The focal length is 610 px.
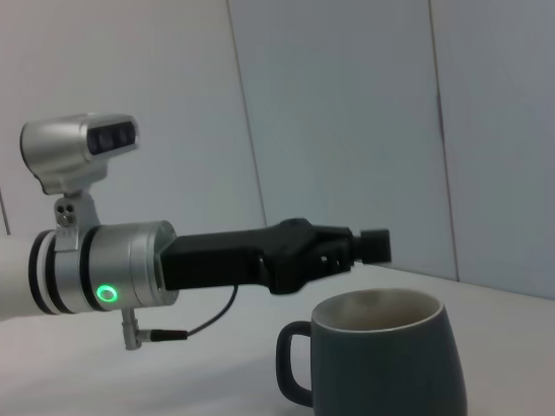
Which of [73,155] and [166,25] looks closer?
[73,155]

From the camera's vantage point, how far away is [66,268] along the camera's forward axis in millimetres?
428

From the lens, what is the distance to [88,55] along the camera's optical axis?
855 mm

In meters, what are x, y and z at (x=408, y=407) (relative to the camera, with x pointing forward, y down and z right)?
(0.358, 0.115, 0.076)

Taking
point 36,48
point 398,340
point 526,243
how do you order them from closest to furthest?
point 398,340 → point 526,243 → point 36,48

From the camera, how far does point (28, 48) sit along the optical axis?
816 millimetres

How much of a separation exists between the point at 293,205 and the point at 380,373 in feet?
1.89

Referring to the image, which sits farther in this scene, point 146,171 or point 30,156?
point 146,171

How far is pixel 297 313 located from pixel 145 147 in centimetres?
38.0

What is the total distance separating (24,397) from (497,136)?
1.654 ft

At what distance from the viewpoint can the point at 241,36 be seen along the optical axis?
93.7 centimetres

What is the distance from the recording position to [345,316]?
0.41 meters

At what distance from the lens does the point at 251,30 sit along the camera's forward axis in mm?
912

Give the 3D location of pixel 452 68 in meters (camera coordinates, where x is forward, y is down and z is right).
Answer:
(0.628, -0.141, 0.177)

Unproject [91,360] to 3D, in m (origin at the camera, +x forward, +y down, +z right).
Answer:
(0.620, 0.154, -0.187)

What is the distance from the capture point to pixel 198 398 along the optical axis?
50.2cm

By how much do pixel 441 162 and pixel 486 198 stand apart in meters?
0.06

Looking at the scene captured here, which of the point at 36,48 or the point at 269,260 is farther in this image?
the point at 36,48

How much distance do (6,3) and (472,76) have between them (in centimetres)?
58.9

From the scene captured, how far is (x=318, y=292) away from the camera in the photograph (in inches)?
28.46

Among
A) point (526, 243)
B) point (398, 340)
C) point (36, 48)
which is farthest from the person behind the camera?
point (36, 48)

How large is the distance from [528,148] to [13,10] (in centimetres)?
65.0

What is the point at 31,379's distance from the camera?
596 mm
